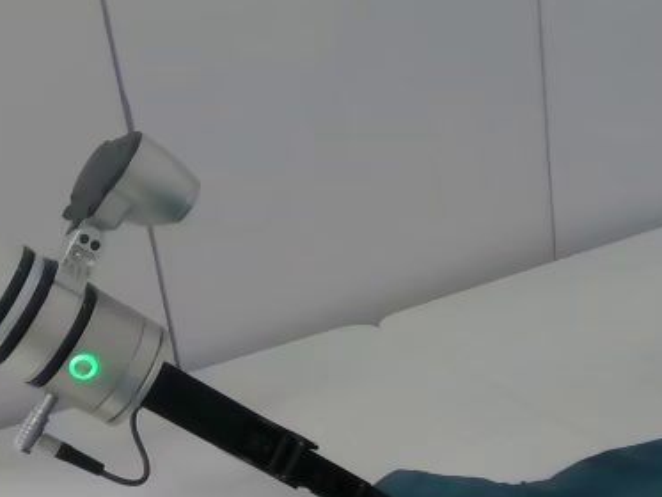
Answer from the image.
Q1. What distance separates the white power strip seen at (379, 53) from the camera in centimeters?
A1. Not in view.

